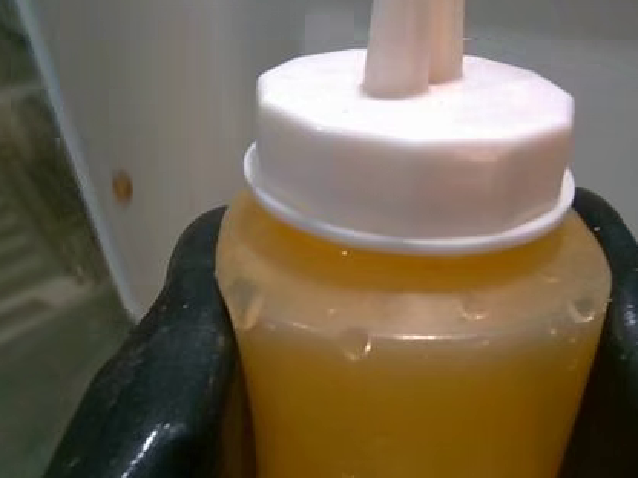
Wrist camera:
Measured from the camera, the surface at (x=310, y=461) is 66 millimetres away.
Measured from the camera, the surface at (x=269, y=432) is 67 millimetres away.
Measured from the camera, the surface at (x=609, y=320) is 63 millimetres away.
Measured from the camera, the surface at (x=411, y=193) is 56 millimetres away.
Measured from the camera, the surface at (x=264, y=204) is 65 millimetres away.
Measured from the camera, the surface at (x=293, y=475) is 69 millimetres away.
